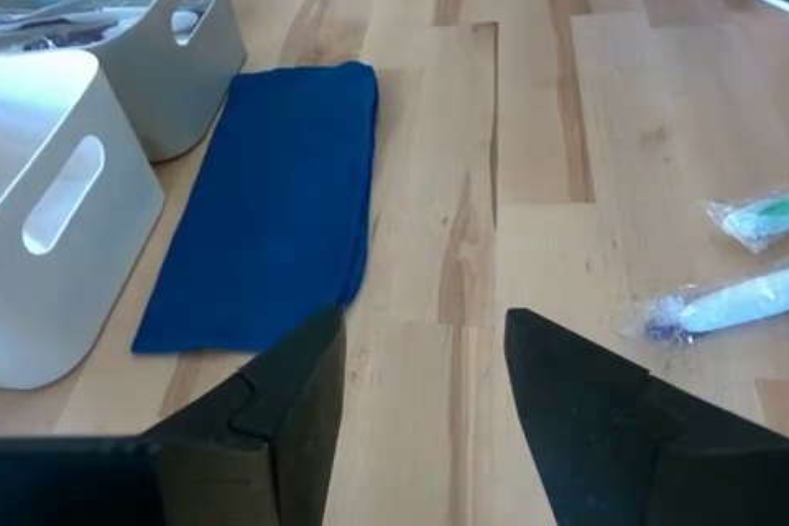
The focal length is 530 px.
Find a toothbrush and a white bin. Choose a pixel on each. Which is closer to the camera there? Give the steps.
Toothbrush: at (765, 296), depth ≈ 19.0 cm
White bin: at (13, 117), depth ≈ 27.4 cm
Comparison: 19.0 < 27.4
Answer: toothbrush
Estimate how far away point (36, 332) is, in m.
0.207
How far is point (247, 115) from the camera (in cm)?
31.8
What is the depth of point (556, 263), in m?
0.222
